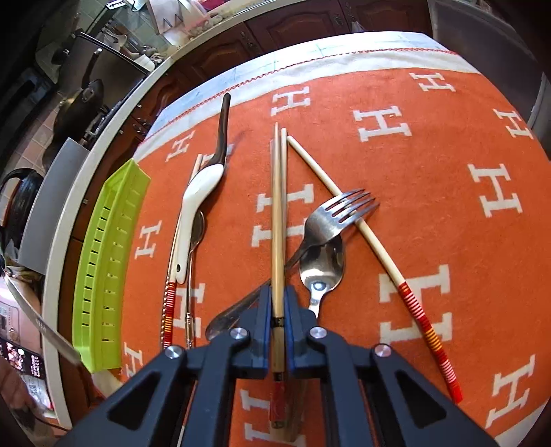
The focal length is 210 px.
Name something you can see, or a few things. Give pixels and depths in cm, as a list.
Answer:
- fork (330, 220): 11.8 cm
- red-banded chopstick (388, 262): 10.7 cm
- tray (106, 257): 19.4 cm
- white ceramic spoon (196, 206): 17.4 cm
- metal spoon (322, 264): 12.0 cm
- orange cloth (430, 155): 11.9 cm

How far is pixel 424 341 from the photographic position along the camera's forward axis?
0.281ft

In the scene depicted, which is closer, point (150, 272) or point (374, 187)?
point (374, 187)

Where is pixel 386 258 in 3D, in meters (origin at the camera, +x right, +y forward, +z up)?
(0.063, 0.108, -0.012)

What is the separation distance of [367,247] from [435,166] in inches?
3.31

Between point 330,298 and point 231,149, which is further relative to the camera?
point 231,149

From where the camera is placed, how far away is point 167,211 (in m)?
0.218

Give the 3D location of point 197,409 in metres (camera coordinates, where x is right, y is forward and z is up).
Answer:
(-0.022, 0.040, -0.048)

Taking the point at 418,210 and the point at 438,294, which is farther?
the point at 418,210

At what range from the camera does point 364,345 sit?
100 mm

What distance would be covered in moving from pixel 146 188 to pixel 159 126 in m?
0.218

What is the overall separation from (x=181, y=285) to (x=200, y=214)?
0.217 feet

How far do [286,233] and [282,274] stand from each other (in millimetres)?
34

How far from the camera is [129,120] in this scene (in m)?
0.451

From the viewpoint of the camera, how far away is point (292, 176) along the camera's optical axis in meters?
0.162

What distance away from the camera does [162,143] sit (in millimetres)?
309

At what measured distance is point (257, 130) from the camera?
0.668 feet

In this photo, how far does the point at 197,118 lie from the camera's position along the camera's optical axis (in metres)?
0.284
